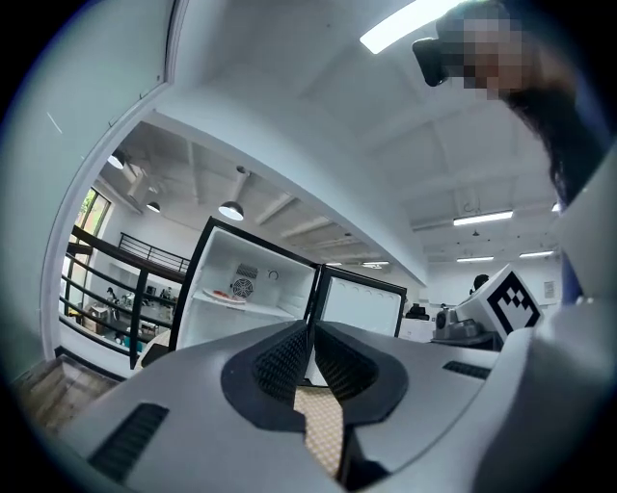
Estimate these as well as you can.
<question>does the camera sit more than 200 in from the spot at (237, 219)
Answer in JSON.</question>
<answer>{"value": false}</answer>
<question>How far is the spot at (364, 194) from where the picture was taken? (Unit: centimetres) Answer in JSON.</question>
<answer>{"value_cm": 233}</answer>
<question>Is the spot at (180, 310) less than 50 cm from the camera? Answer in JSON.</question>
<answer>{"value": true}</answer>
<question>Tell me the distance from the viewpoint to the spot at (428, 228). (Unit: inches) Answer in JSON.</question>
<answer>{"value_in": 133}</answer>
